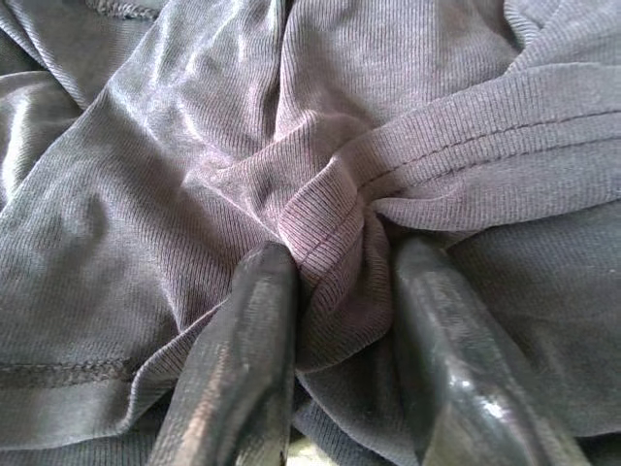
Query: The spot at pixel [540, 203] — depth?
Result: 7.8 cm
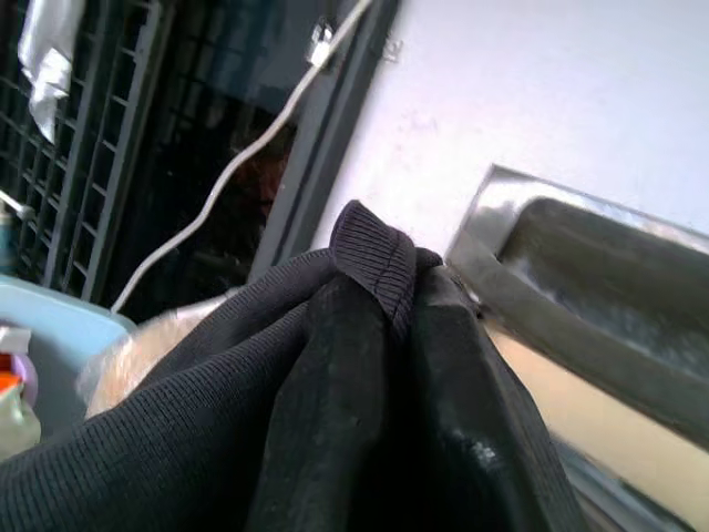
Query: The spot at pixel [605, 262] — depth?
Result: 42.8 cm
